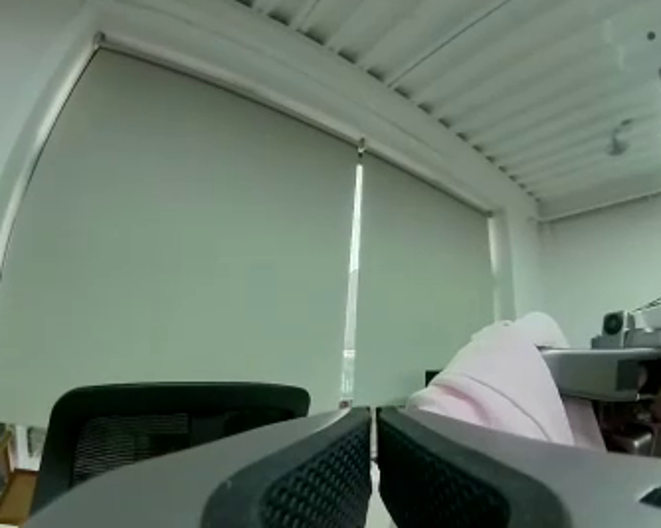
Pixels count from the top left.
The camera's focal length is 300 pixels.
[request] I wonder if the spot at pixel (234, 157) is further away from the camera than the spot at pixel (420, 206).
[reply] no
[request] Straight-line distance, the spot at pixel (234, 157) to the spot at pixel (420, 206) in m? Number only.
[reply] 1.45
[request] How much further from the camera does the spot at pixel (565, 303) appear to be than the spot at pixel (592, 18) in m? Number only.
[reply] 1.85
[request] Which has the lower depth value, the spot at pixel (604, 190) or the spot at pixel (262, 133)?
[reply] spot at pixel (262, 133)
